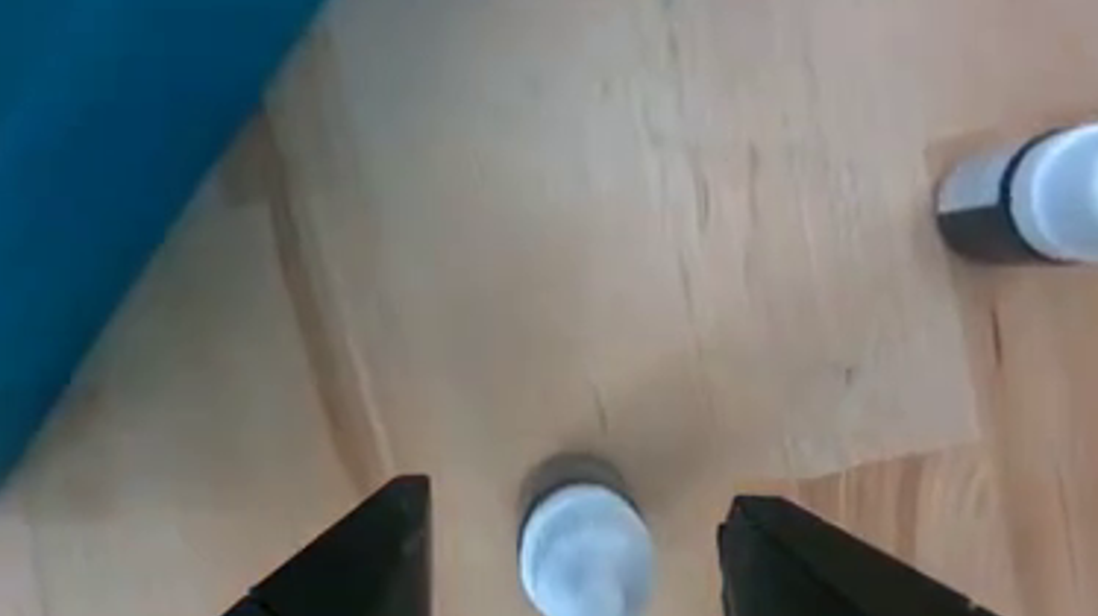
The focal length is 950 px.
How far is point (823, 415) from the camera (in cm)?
15.3
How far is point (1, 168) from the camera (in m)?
0.087
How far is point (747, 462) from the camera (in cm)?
15.4
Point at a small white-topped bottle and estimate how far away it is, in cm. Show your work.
Location: (579, 552)
Opposite edges: (521, 550), (653, 550)
Size in the image = 653 - 521 = 132 px
True size ≈ 1.7 cm
Distance from the camera = focal length * true size / size in the image = 950 * 1.7 / 132 = 12.2 cm
